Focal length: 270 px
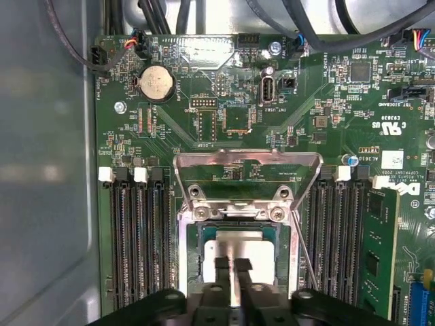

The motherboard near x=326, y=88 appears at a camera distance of one hundred sixty-four millimetres.
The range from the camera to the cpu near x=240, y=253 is one hundred sixty-four millimetres.
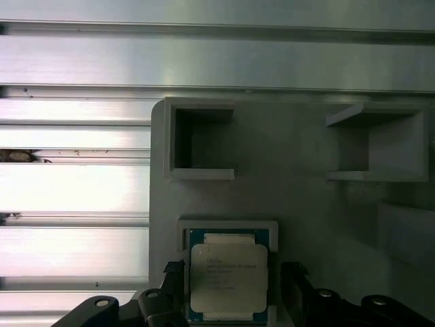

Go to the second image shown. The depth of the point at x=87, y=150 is one hundred sixty-nine millimetres.
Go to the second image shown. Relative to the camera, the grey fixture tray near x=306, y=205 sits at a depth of one hundred sixty-five millimetres.
